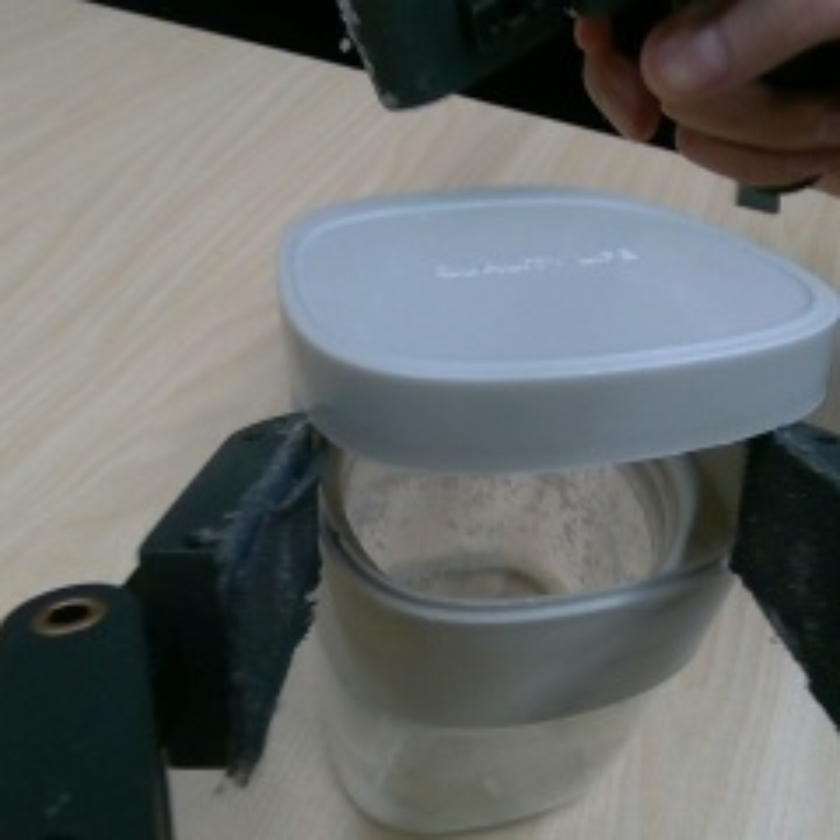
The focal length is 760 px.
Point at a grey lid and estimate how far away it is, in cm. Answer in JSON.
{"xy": [537, 327], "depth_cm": 9.0}
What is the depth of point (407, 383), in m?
0.079
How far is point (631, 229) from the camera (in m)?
0.131
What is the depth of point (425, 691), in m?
0.093
